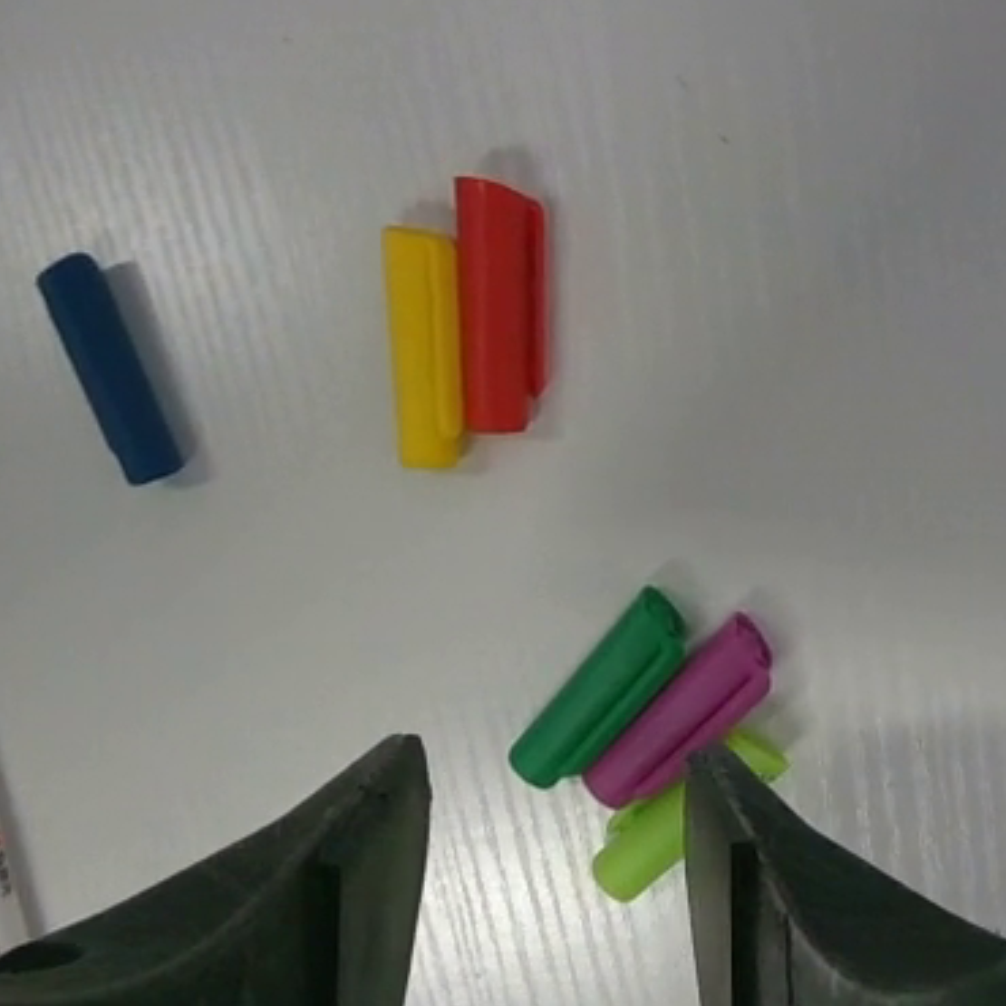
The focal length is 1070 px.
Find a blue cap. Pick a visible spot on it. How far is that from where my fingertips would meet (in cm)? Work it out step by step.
Where the fingertips would meet: pixel (574, 755), depth: about 14.9 cm
Blue cap: pixel (77, 289), depth: about 19.5 cm
Ahead = object depth - fingertip depth = 19.5 - 14.9 = 4.6 cm
Right of the fingertips: about -9.2 cm
Down from the fingertips: about -8.0 cm
Distance = sqrt(ahead^2 + right^2 + down^2) = sqrt(4.6^2 + (-9.2)^2 + (-8.0)^2) = 13.0 cm
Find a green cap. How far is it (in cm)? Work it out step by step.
Location: (640, 653)
Edges: (532, 783), (676, 609)
Span in pixels = sqrt((676 - 532)^2 + (783 - 609)^2) = 226 px
True span: about 4.2 cm
Depth = focal length * true span / span in pixels = 1070 * 4.2 / 226 = 19.9 cm
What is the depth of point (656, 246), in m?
0.18
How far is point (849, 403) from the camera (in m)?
0.18
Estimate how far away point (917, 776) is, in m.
0.19
